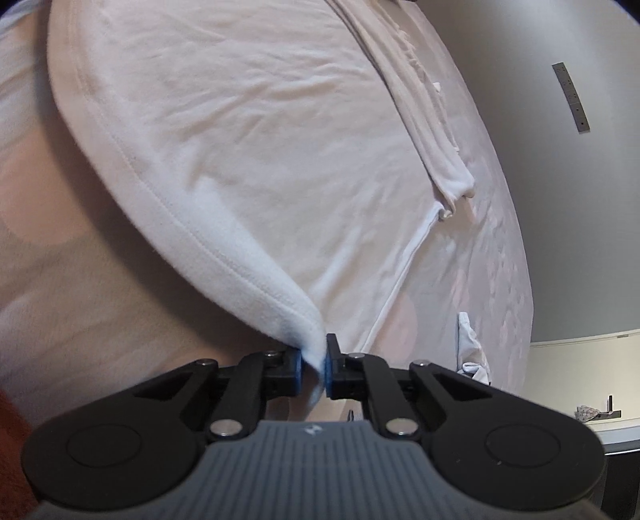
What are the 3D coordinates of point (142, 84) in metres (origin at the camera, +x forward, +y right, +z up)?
(0.130, -0.102, 0.108)

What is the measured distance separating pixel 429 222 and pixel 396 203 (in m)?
0.074

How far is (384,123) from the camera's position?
30.9cm

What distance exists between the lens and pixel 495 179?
0.759 m

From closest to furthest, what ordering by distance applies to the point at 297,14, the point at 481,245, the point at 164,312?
the point at 164,312 → the point at 297,14 → the point at 481,245

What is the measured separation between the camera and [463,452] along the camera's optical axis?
4.5 centimetres

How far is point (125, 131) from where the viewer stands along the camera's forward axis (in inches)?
4.13

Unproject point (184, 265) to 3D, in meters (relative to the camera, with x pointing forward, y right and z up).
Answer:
(0.115, -0.054, 0.001)

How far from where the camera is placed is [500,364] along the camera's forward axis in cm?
52.6

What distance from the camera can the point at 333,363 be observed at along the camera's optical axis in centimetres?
10.0

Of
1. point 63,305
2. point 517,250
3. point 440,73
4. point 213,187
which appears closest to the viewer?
point 63,305

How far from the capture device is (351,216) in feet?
0.790

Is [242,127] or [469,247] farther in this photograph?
[469,247]

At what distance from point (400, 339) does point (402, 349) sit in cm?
1.0

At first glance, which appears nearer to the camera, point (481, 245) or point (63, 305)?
point (63, 305)

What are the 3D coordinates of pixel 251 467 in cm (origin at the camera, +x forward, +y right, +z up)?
(4.5, -1.2, -3.6)

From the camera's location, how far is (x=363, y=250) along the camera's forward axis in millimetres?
245

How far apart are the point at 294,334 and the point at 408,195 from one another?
24.8cm

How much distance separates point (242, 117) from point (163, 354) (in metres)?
0.154

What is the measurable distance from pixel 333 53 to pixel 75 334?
337 millimetres

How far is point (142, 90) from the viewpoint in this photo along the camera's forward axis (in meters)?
0.130

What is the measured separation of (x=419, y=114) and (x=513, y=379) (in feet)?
2.237

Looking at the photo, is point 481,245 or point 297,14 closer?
point 297,14
